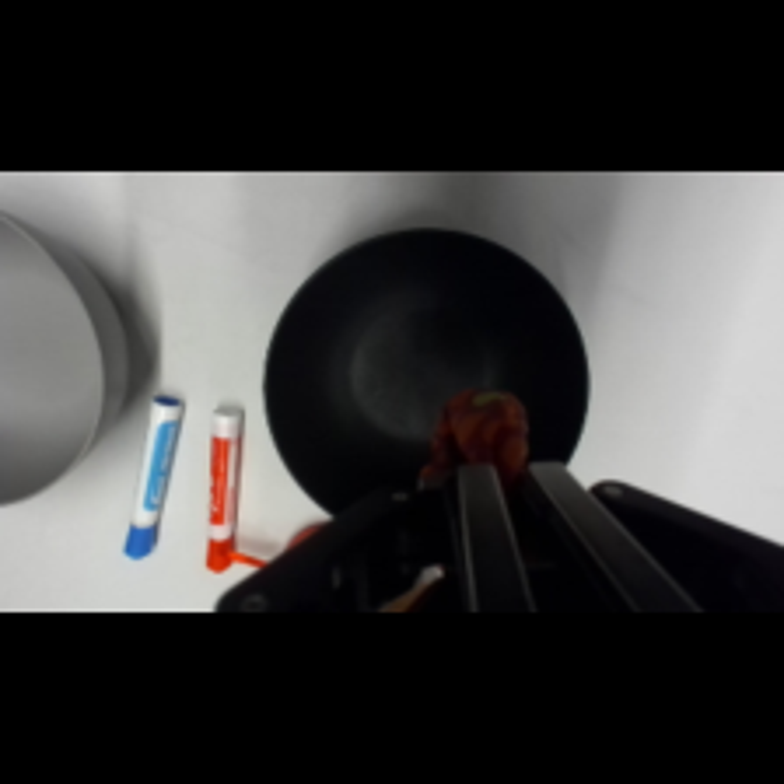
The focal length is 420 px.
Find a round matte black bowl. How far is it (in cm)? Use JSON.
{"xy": [362, 362], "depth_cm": 28.4}
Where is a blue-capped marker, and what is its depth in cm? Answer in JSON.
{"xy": [166, 414], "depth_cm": 28.0}
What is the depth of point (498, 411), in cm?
13.8
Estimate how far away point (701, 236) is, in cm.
27.1
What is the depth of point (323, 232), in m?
0.27
